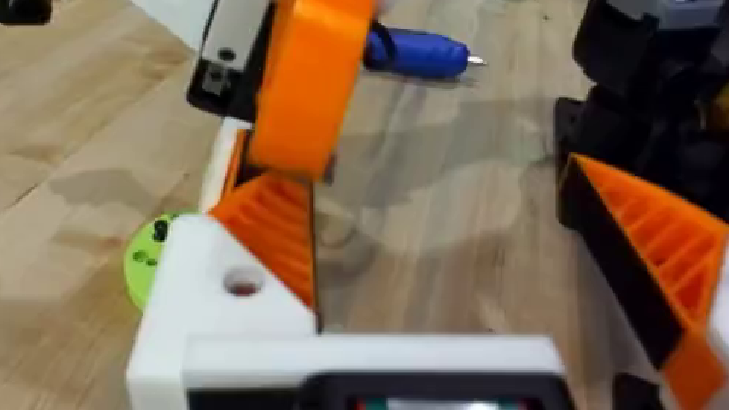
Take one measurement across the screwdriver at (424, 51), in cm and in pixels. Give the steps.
Physical span ≈ 4.6 cm
Edges: (421, 76), (428, 33)
Apparent span = √((428 - 421)² + (76 - 33)²) = 44 px
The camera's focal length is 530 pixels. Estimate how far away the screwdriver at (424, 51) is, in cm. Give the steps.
Depth = focal length · physical span / apparent span = 530 · 4.6 / 44 = 55.4 cm
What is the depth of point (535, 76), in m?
0.611
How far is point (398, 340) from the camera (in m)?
0.106
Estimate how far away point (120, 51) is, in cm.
56.5
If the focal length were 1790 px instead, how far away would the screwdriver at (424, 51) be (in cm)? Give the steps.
Depth = focal length · physical span / apparent span = 1790 · 4.6 / 44 = 187.1 cm
